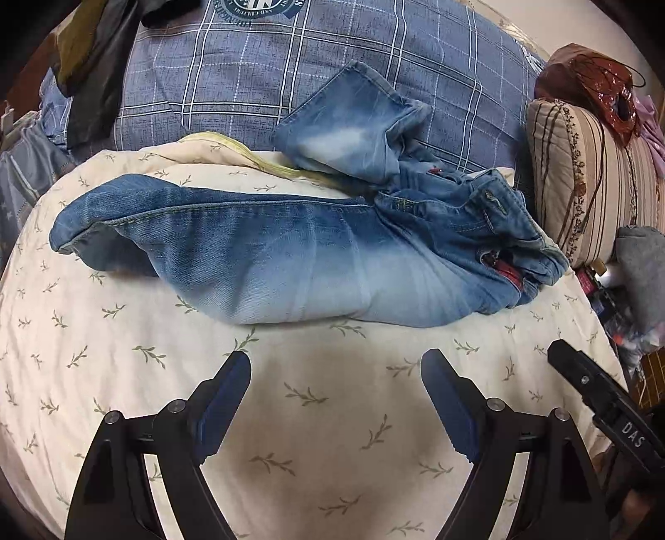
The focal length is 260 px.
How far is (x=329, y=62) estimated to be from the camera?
0.341 m
